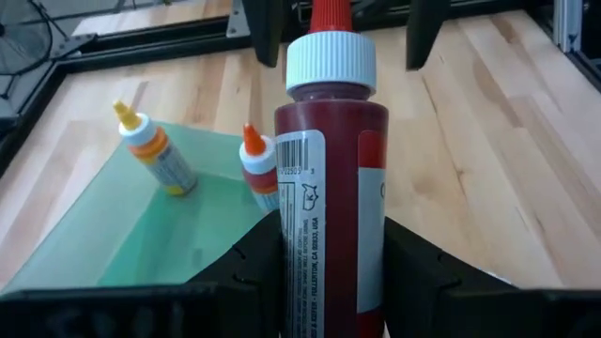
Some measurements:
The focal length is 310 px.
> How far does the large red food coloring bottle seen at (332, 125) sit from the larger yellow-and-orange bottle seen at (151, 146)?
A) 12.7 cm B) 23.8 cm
B
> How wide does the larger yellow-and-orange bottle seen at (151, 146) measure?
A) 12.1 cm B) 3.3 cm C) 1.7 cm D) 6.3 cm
B
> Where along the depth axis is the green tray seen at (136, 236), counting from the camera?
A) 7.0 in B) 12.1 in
B
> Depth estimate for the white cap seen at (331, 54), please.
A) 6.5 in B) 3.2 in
B
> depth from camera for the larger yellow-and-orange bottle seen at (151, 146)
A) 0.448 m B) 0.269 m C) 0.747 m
B
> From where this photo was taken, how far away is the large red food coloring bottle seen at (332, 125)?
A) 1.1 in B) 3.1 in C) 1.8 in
B
